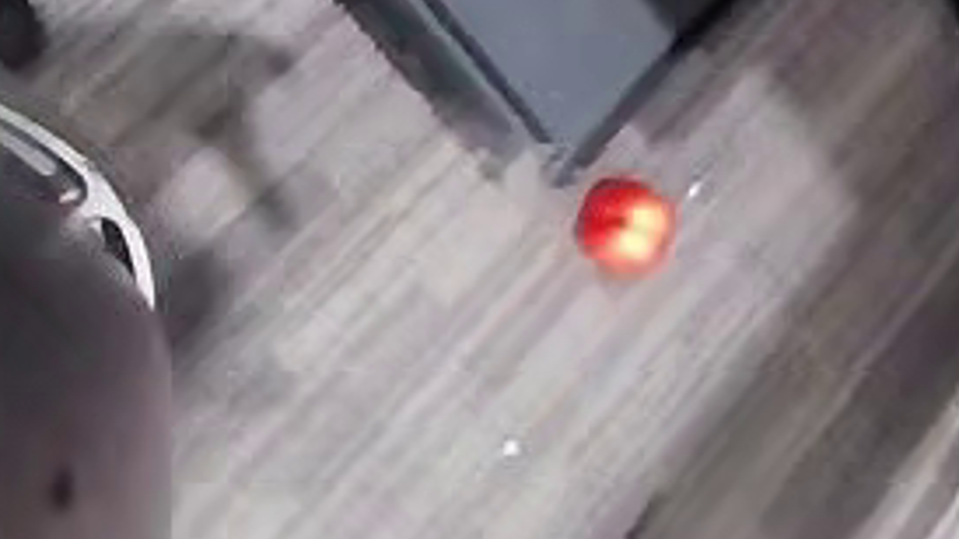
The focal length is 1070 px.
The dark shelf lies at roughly 51.5 centimetres from the camera.
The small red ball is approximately 6.3 centimetres in width.
